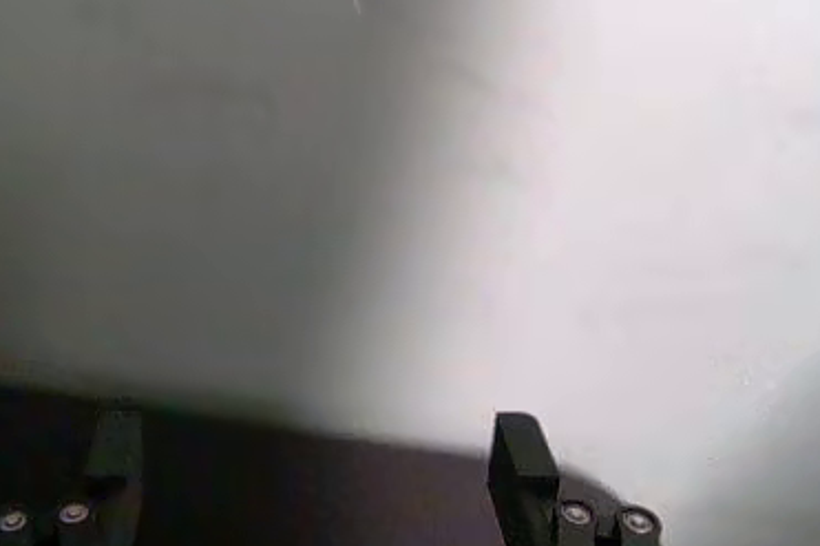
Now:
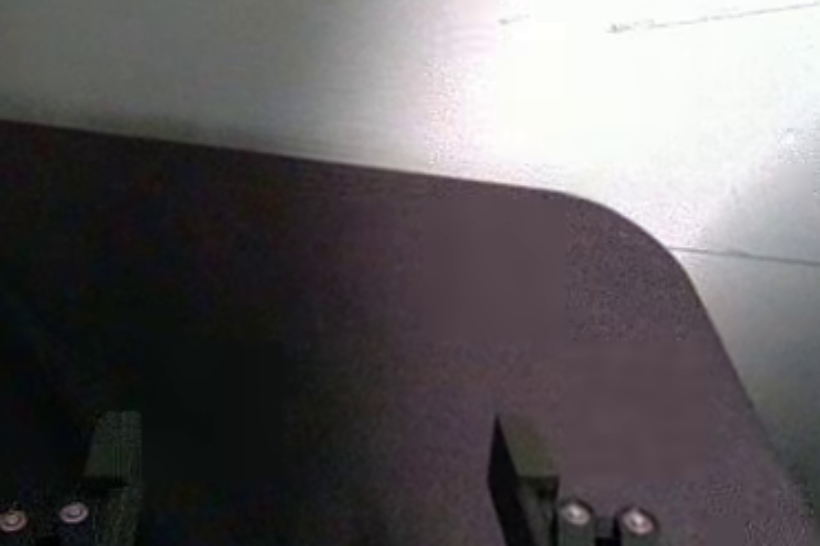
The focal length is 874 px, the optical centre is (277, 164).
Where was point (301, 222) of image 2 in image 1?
[307, 492]
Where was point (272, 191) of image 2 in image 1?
[282, 460]
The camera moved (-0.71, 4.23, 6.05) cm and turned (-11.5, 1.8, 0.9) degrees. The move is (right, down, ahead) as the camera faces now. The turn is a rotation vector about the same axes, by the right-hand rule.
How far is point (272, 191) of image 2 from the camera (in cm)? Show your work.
In image 1: (282, 460)
Lens distortion: small
Without the rotation = (282, 460) rotated by (11.5, -1.8, -0.9) degrees = (258, 275)
Parallax in y = 275 - 191 = 84 px
Pixels from centre = 275 - 164 = 111 px
Depth = (focal length * move down - pixels from centre * move ahead) / parallax = (874 * 4.23 - 111 * 6.05) / 84 = (3697.02 - 671.55) / 84 = 3025.47 / 84 = 36.0 cm
